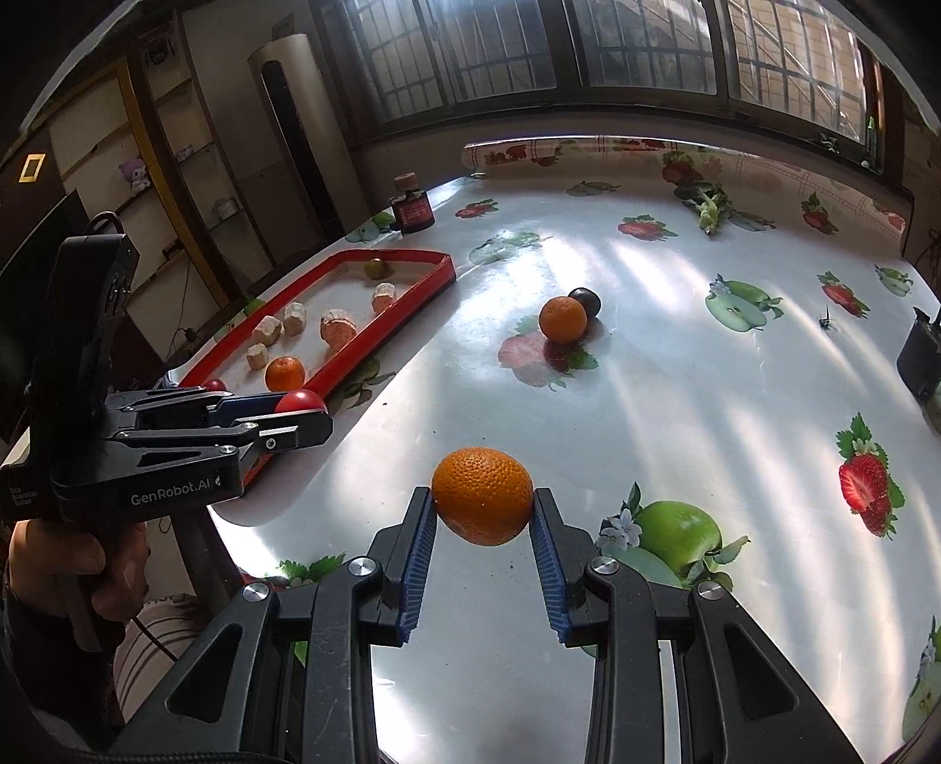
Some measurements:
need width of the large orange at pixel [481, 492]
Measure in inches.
About 1.2 in.

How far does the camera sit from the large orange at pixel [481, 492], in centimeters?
10.2 cm or so.

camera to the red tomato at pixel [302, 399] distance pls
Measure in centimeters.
About 17.7 cm.

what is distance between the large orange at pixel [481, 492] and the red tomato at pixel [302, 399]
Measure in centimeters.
Approximately 12.5 cm.

